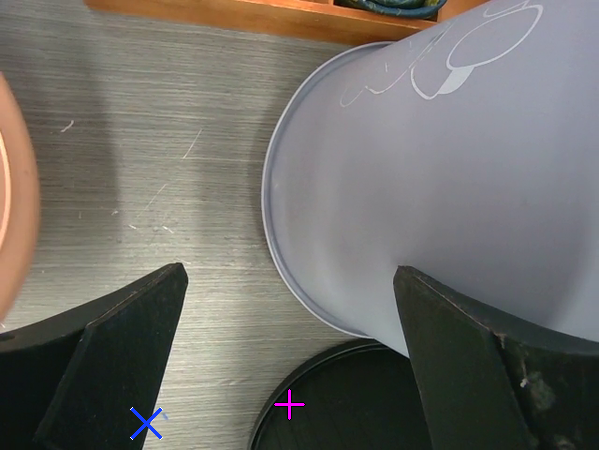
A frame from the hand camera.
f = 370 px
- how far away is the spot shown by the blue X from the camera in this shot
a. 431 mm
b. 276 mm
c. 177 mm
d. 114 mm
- d.
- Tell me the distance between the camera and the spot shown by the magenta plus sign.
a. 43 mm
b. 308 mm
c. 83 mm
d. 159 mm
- b.
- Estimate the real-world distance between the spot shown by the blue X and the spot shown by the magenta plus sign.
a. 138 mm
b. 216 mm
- b.
